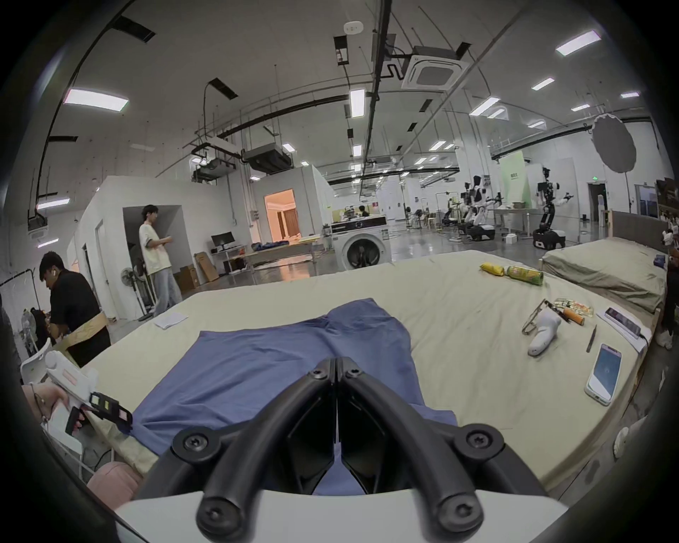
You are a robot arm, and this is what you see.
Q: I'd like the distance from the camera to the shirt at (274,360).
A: About 0.45 metres
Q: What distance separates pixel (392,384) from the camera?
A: About 0.31 metres
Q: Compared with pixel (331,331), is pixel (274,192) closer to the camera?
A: No
